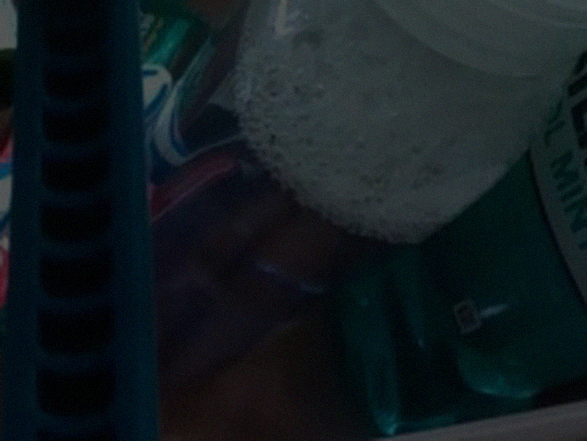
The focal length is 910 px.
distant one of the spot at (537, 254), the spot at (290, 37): the spot at (537, 254)
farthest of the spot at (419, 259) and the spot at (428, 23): the spot at (419, 259)
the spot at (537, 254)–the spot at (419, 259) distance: 3.5 centimetres
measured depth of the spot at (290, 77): 12.3 centimetres
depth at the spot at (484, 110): 12.7 centimetres
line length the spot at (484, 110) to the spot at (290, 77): 2.6 centimetres
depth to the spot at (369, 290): 22.2 centimetres
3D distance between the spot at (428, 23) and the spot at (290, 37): 1.7 centimetres
